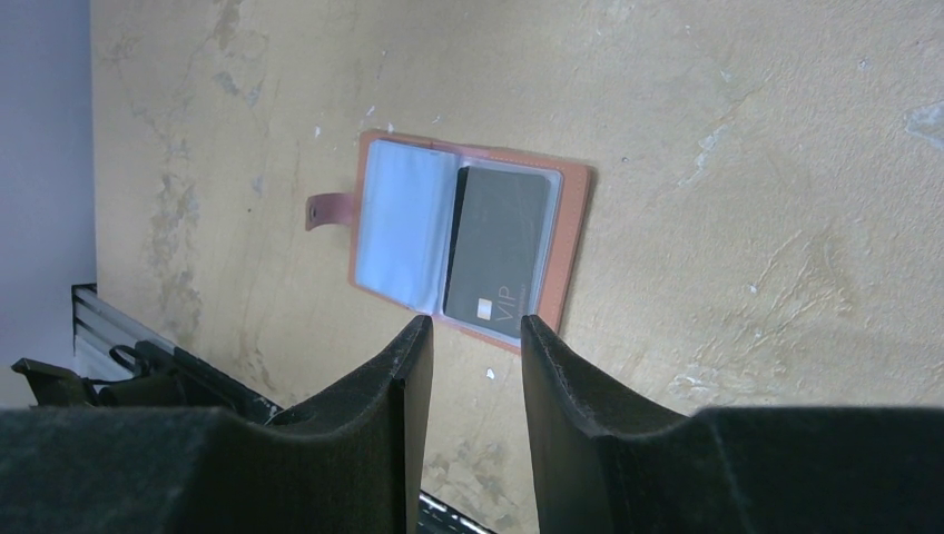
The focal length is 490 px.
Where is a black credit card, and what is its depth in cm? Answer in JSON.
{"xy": [500, 197], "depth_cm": 25.7}
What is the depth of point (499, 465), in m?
0.285
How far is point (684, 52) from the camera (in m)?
0.209
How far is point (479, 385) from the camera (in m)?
0.287
